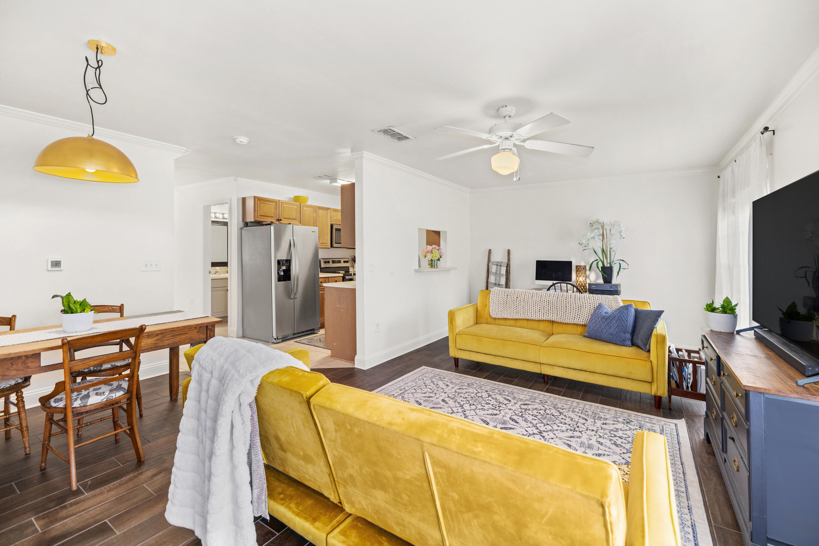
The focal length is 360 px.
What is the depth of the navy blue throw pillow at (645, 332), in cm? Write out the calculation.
Edges: (649, 309), (645, 351)
Real size: about 37.0 cm
Size in the image = sqrt((649 - 645)^2 + (351 - 309)^2) = 42 px
Distance from the camera = focal length * real size / size in the image = 360 * 37.0 / 42 = 317.1 cm
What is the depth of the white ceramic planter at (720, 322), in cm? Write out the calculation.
Edges: (707, 320), (736, 323)
Real size: about 19.6 cm
Size in the image = sqrt((736 - 707)^2 + (323 - 320)^2) = 29 px
Distance from the camera = focal length * real size / size in the image = 360 * 19.6 / 29 = 243.3 cm
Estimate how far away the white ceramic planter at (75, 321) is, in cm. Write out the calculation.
Edges: (61, 323), (93, 320)
Real size: about 21.2 cm
Size in the image = sqrt((93 - 61)^2 + (323 - 320)^2) = 32 px
Distance from the camera = focal length * real size / size in the image = 360 * 21.2 / 32 = 238.5 cm
